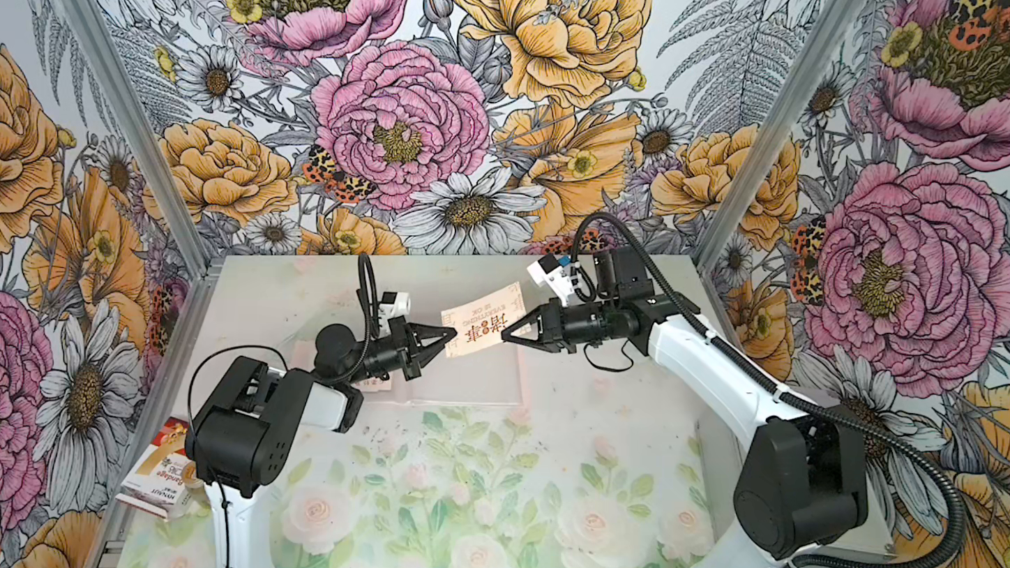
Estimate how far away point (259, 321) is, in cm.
113.2
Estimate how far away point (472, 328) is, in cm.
85.7
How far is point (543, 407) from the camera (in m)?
1.00
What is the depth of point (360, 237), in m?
1.24
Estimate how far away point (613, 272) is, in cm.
72.1
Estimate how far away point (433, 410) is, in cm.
99.1
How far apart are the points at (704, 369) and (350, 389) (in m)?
0.49
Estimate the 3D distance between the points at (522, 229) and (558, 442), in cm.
50.1
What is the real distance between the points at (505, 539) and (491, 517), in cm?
4.0
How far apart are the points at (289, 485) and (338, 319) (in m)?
0.36
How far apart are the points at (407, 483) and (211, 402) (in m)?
0.44
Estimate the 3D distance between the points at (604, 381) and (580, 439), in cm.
13.7
